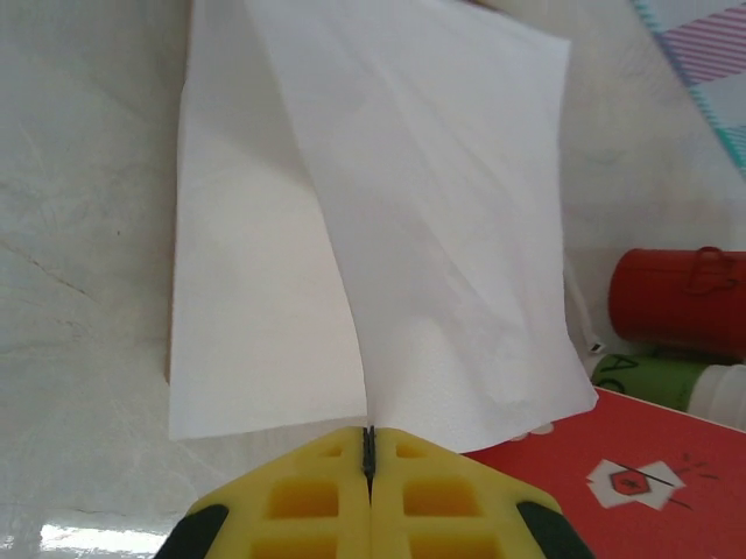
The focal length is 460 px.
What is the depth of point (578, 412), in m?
0.272
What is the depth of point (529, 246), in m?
0.279
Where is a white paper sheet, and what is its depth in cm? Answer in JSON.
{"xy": [423, 104], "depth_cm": 24.7}
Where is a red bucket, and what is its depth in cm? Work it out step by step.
Location: (671, 297)
Edges: (677, 250), (677, 346)
Span in the image = 346 - 250 = 96 px
Actual span ~ 8.4 cm
Depth = focal length * actual span / span in the image = 460 * 8.4 / 96 = 40.2 cm
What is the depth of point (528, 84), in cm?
26.8
